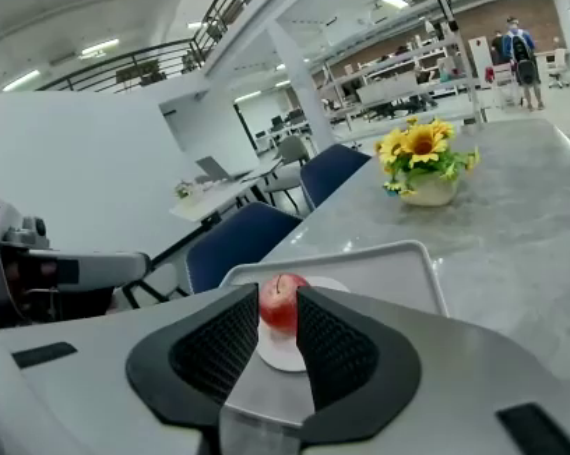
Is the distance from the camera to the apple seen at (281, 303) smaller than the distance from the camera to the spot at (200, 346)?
no
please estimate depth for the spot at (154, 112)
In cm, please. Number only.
228.6
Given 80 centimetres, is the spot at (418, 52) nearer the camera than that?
no
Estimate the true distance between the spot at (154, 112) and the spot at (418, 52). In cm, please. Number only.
332.5
